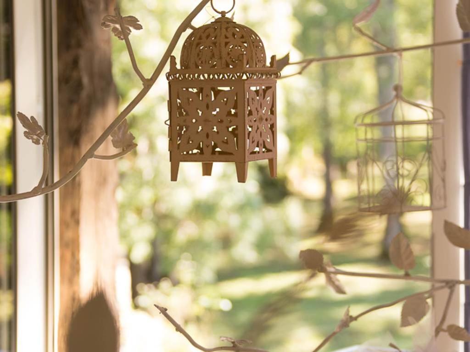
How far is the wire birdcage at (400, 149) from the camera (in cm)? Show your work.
Opposite edges: (396, 84), (396, 213)
True size ≈ 17.8 cm
Apparent size = 213 - 84 = 129 px
Focal length ≈ 1540 px
Depth = focal length × true size / apparent size = 1540 × 17.8 / 129 = 212.5 cm
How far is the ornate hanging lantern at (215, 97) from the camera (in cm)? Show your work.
Opposite edges: (223, 11), (221, 162)
True size ≈ 15.5 cm
Apparent size = √((223 - 221)² + (162 - 11)²) = 151 px
Depth = focal length × true size / apparent size = 1540 × 15.5 / 151 = 158.1 cm
